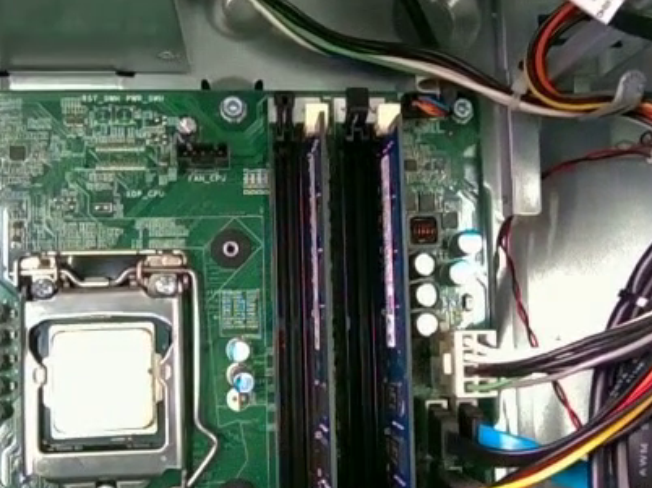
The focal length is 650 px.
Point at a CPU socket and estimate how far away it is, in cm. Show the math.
Pixel: (112, 363)
Opposite edges: (106, 253), (117, 487)
Size in the image = sqrt((117 - 106)**2 + (487 - 253)**2) = 234 px
Actual size ~ 6.8 cm
Depth = focal length * actual size / size in the image = 650 * 6.8 / 234 = 18.9 cm
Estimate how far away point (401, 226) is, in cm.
18.3
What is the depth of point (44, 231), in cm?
19.2
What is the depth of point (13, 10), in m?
0.163
